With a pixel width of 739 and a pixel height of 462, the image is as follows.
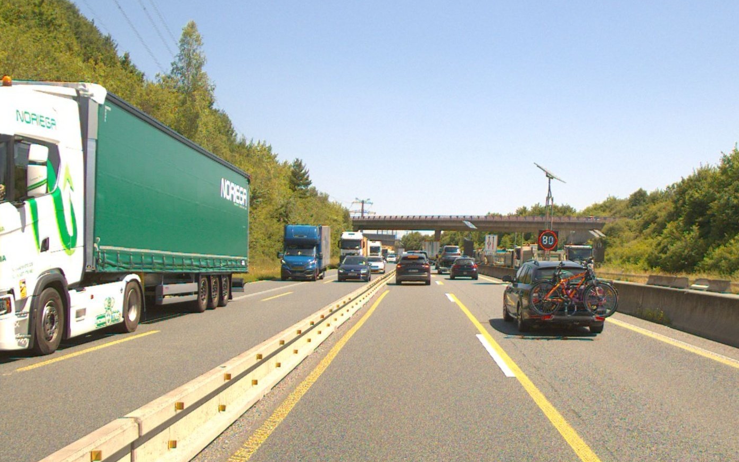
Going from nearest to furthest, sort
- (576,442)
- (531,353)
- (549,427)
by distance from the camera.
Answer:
(576,442), (549,427), (531,353)

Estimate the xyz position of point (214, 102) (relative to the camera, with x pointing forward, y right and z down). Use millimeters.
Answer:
(78538, -13852, -10985)

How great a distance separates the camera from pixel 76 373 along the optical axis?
11.2m

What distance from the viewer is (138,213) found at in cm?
1687

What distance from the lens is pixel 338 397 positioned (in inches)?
364

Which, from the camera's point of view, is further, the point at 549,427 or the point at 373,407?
the point at 373,407

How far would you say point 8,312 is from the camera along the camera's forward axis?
12.7 metres

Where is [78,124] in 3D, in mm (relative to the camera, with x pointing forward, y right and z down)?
(14327, -4715, -1643)

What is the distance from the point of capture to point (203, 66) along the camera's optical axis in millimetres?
77370

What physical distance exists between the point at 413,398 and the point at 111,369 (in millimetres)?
4395

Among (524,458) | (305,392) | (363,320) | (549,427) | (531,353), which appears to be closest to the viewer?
(524,458)

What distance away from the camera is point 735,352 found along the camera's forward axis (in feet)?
45.7

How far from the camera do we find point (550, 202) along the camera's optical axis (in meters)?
48.6

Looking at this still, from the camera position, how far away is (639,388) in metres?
10.0

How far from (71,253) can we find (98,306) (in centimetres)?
142

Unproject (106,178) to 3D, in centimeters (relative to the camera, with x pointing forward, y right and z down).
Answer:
(1542, -460, -87)

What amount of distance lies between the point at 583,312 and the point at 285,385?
769 centimetres

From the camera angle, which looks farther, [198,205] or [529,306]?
[198,205]

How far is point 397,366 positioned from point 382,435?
14.7 ft

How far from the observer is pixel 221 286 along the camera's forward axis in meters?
24.4

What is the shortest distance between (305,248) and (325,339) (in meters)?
37.5

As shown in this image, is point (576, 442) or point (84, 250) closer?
point (576, 442)

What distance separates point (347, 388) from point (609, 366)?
13.6 feet
